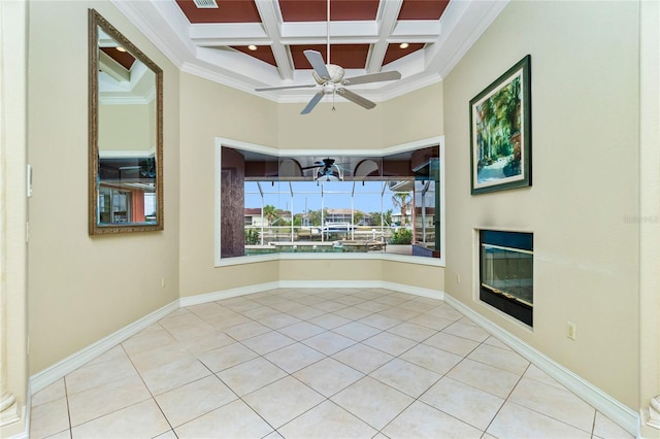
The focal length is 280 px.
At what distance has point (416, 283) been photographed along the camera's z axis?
4.59m

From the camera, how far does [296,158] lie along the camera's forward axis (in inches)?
203

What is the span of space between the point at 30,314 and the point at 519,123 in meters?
4.27

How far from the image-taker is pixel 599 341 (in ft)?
6.17

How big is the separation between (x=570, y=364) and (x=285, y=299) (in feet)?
11.1

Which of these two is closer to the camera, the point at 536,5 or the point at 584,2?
the point at 584,2

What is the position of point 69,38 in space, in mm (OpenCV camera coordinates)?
(-2189, -1521, 2389)

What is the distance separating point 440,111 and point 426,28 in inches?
44.1

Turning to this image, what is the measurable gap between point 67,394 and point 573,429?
10.9ft

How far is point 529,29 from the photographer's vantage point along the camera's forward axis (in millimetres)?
2502

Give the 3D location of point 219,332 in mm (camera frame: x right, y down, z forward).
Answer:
(-1219, 1242, 3125)

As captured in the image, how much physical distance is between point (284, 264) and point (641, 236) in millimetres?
4445

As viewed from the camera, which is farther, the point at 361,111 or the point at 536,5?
the point at 361,111

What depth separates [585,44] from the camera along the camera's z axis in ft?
6.47

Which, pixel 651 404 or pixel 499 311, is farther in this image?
pixel 499 311

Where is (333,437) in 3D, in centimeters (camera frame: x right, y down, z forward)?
(2, 123, 161)

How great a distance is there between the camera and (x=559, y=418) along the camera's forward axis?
69.2 inches

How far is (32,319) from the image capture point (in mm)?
2080

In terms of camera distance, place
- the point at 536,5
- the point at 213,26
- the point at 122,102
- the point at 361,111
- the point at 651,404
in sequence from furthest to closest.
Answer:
the point at 361,111, the point at 213,26, the point at 122,102, the point at 536,5, the point at 651,404

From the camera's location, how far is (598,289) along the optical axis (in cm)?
189

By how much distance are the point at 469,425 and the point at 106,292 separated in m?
3.23

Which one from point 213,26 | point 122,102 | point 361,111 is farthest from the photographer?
point 361,111

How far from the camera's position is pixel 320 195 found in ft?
19.0
